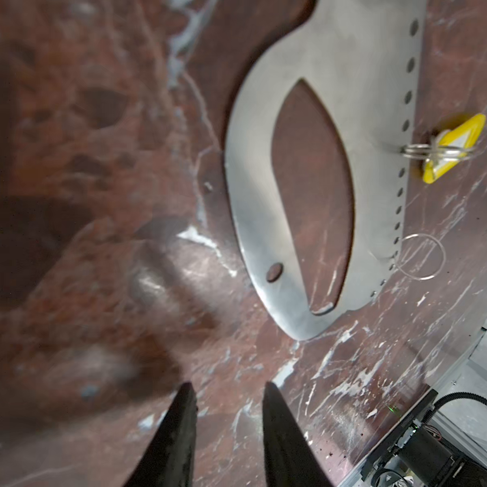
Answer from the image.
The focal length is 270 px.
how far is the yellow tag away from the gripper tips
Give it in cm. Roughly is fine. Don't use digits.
fifteen centimetres
